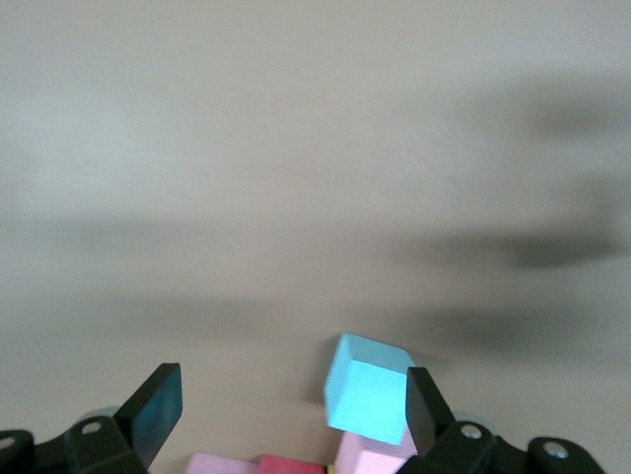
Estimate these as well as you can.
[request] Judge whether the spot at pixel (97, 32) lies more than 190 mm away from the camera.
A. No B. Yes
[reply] B
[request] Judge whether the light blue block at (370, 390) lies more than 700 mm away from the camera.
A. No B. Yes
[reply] A
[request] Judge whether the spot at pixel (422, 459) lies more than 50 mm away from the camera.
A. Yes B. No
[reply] A
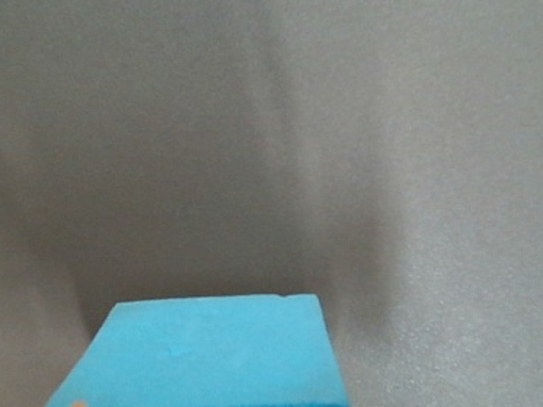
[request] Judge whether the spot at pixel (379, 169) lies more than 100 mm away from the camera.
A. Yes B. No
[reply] A
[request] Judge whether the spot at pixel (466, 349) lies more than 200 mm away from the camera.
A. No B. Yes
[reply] A
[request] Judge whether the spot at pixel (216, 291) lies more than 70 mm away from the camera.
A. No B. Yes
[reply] B
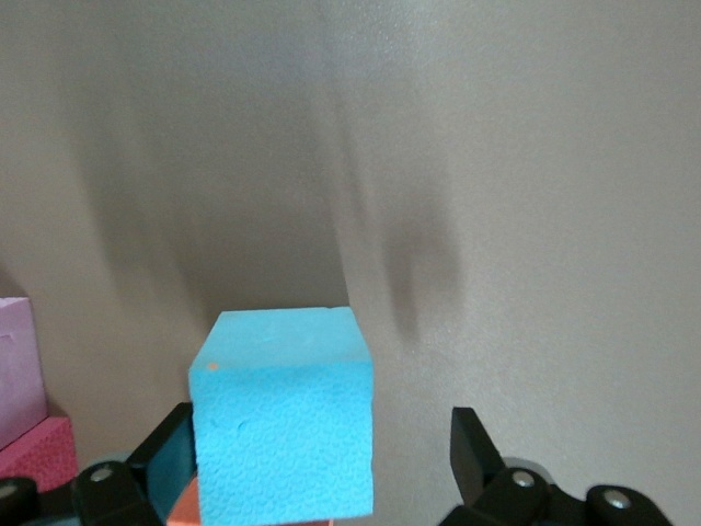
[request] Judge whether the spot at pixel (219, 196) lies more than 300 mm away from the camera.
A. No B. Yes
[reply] A
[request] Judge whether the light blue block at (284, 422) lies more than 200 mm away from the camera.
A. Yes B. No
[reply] B
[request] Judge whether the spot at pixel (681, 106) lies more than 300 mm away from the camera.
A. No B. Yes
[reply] A
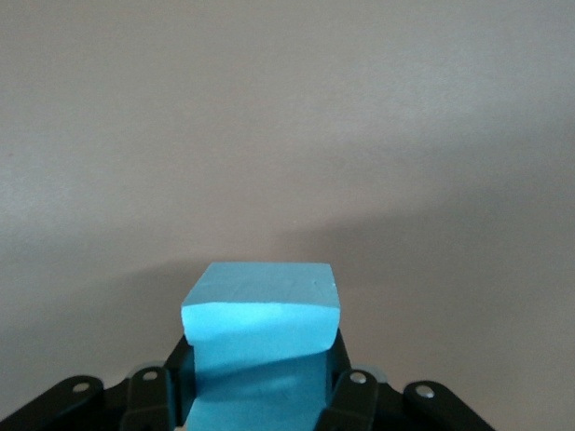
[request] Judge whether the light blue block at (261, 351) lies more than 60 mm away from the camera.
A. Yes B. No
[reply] A
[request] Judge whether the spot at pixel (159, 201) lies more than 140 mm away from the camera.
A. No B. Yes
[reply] B
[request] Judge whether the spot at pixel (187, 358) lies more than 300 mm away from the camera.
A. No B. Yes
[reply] A
